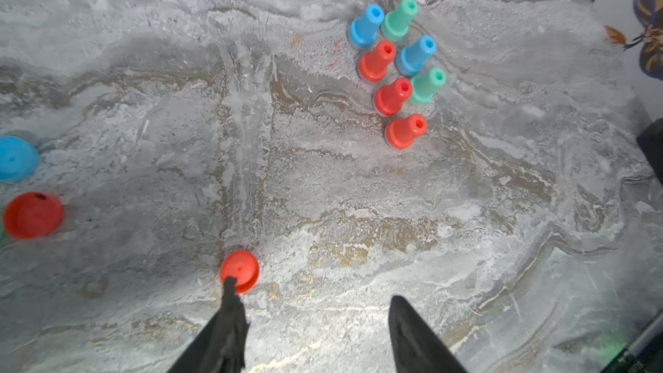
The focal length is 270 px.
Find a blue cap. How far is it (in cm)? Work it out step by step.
Location: (8, 158)
Endpoints: (8, 136), (8, 180)
Span in the image = 180 - 136 = 44 px
Real span ≈ 2.6 cm
Distance = focal length × real span / span in the image = 270 × 2.6 / 44 = 16.0 cm
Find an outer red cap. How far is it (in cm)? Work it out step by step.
Location: (405, 130)
Endpoints: (389, 143), (422, 116)
Span in the image = √((422 - 389)² + (143 - 116)²) = 43 px
Real span ≈ 3.3 cm
Distance = focal length × real span / span in the image = 270 × 3.3 / 43 = 20.7 cm
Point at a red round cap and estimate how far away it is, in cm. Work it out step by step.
Location: (32, 215)
Endpoints: (28, 192), (37, 237)
Span in the image = √((37 - 28)² + (237 - 192)²) = 46 px
Real span ≈ 2.6 cm
Distance = focal length × real span / span in the image = 270 × 2.6 / 46 = 15.3 cm
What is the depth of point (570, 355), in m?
0.25
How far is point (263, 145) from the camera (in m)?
0.21
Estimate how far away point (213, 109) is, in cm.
20.5
